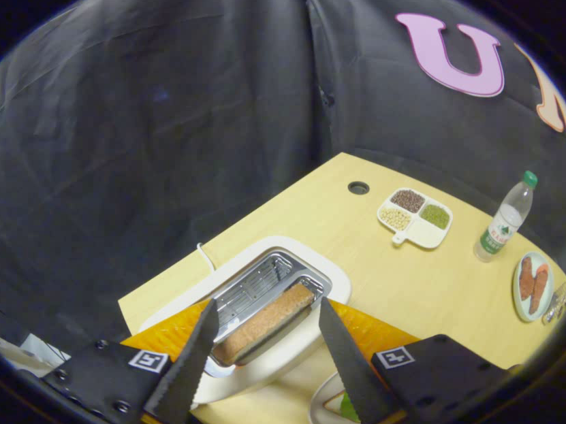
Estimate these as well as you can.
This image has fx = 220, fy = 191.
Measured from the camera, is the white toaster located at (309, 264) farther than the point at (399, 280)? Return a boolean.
false
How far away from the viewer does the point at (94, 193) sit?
about 444 mm
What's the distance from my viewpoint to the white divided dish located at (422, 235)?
about 385 mm
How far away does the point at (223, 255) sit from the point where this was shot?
about 429 mm
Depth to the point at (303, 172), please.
about 807 mm
